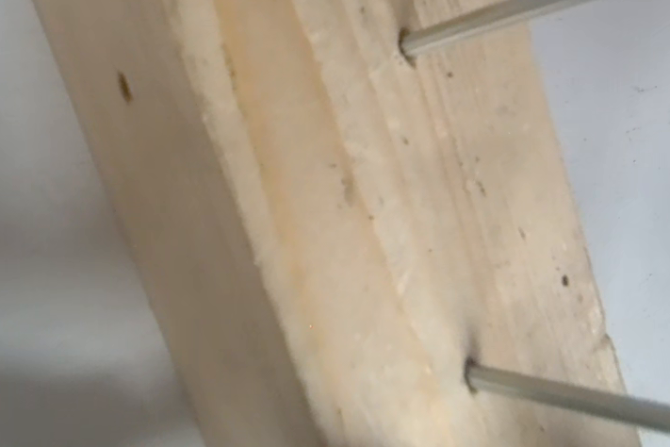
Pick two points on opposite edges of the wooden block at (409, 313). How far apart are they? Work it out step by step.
Actual size ≈ 8.3 cm
Edges: (181, 375), (588, 265)
Apparent size = √((588 − 181)² + (375 − 265)²) = 422 px
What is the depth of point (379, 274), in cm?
9.7
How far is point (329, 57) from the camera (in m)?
0.096
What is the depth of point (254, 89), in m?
0.087
